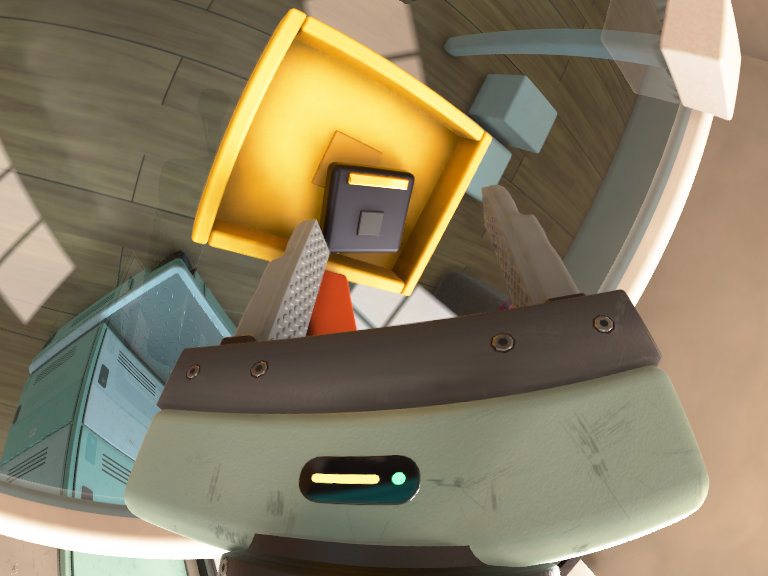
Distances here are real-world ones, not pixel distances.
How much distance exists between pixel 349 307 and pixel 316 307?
18 mm

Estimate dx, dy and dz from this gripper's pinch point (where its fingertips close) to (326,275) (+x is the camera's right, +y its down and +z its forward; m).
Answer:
(-0.035, 0.025, 0.009)

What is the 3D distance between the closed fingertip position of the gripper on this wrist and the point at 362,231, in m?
0.03

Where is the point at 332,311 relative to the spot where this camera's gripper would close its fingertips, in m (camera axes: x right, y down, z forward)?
(-0.030, 0.041, -0.002)

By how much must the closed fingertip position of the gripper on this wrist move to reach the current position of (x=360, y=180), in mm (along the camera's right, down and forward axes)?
(-19, -22, 8)

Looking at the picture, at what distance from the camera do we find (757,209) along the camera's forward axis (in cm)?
82.8

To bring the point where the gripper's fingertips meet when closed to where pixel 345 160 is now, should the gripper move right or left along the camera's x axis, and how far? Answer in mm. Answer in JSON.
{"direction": "left", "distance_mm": 27}

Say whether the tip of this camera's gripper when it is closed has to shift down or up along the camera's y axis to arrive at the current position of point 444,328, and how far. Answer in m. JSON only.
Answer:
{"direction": "down", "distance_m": 0.038}

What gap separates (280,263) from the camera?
12.5 centimetres

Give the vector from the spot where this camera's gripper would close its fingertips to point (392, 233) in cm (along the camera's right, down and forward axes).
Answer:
(-0.3, 0.0, 3.6)

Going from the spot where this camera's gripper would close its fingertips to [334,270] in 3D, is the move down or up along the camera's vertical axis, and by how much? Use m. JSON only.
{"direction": "down", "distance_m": 0.021}

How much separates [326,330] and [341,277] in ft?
0.11

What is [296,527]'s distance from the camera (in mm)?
40

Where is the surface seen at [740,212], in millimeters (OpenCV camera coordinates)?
(1673, -354, 908)

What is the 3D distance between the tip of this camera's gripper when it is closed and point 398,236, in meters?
0.04

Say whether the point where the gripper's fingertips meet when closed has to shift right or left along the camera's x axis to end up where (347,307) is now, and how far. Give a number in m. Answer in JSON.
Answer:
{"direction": "left", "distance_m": 0.025}

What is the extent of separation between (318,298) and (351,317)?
0.02 metres

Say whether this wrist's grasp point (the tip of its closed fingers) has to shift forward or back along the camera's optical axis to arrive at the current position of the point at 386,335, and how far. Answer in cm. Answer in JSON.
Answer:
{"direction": "back", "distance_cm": 8.2}

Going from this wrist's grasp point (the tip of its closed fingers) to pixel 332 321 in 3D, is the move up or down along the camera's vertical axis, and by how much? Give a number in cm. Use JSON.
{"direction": "down", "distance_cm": 4.5}

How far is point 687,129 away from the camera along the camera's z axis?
354 mm
